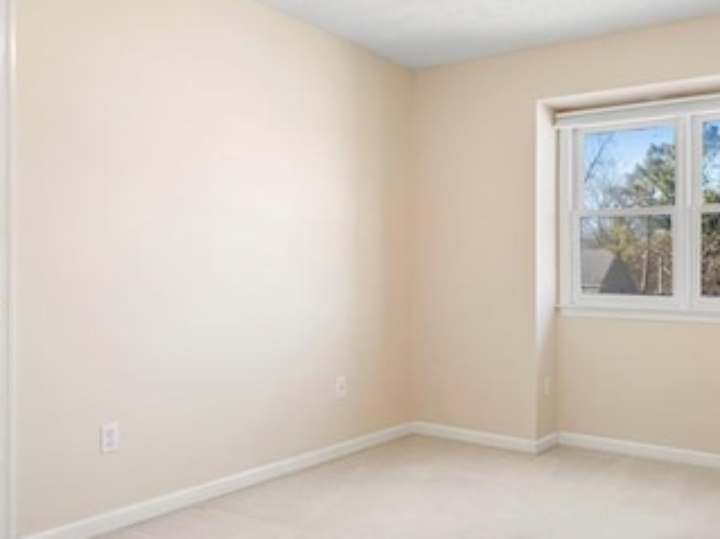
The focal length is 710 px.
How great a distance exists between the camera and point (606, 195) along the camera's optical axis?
4328mm

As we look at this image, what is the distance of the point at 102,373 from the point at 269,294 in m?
0.99

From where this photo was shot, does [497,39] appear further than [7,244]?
Yes

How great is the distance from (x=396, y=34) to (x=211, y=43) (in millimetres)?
1111

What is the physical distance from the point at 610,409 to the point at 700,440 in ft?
1.90

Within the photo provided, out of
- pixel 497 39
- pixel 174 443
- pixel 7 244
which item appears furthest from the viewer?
pixel 497 39

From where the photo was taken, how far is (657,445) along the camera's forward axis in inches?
155

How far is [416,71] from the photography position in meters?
4.88

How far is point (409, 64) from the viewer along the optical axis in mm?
4777

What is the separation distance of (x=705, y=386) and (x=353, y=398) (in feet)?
6.90

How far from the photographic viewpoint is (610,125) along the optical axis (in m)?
4.22

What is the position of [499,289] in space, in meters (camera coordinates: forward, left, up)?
(4.43, -0.90, -0.13)

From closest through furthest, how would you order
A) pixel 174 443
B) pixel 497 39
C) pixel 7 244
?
pixel 7 244, pixel 174 443, pixel 497 39

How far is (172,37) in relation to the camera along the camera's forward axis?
3.50m

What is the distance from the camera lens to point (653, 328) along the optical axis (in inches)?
158

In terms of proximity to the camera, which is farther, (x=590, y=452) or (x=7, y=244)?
(x=590, y=452)

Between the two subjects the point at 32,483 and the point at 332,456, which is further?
the point at 332,456

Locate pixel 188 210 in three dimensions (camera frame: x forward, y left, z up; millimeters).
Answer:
(3575, 776, 274)

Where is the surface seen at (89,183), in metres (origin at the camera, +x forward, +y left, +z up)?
(3.20, 1.08, 0.35)

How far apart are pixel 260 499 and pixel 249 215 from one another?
4.68 ft

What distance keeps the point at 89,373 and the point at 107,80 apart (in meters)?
1.23

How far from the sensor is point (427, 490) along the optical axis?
11.9ft

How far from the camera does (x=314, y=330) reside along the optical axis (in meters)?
4.23
